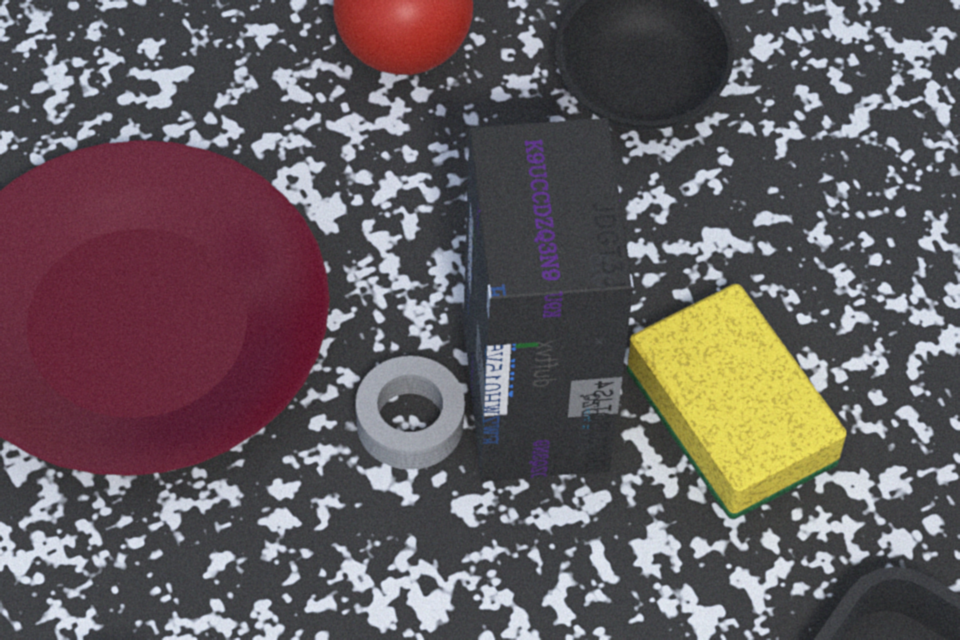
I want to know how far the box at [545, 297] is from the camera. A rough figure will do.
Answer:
1.3m
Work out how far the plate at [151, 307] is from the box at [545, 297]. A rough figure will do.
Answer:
0.3m
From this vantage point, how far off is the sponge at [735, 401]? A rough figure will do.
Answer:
1.4m
